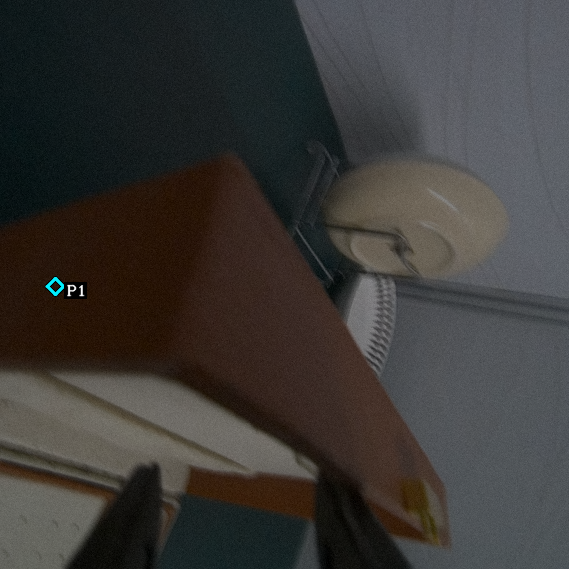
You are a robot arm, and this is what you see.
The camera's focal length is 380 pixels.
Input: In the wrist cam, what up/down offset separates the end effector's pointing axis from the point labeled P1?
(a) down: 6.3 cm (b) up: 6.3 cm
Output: b
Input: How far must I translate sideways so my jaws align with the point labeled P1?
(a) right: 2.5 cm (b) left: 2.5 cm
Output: b
